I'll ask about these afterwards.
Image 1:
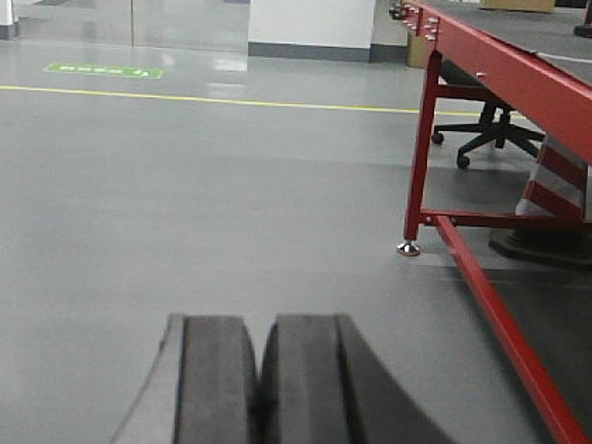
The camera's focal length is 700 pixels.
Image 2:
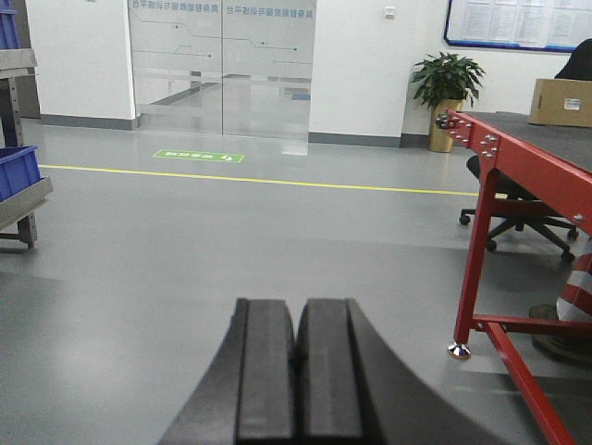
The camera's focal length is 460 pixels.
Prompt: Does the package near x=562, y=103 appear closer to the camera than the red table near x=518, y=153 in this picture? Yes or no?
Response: No

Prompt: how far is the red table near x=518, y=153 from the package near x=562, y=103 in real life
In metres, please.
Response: 0.47 meters

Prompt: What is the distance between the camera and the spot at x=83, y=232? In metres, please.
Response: 2.38 meters

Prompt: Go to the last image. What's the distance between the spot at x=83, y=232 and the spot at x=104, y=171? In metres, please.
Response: 1.17 meters

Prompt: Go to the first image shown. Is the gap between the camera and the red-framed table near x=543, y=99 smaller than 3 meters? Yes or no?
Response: Yes

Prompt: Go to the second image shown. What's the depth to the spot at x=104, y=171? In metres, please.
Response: 3.43 meters

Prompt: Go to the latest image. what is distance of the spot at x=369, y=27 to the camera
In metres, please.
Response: 4.38 meters

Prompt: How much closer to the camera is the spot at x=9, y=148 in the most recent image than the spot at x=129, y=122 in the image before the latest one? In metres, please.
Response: 1.52 meters

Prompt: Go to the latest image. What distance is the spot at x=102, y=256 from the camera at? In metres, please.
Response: 2.15 meters

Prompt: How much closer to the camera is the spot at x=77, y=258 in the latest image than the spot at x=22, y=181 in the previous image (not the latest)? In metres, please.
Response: 0.52 meters

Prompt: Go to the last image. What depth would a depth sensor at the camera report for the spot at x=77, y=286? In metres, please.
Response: 1.89 meters

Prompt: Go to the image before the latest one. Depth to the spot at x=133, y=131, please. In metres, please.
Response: 3.33 meters

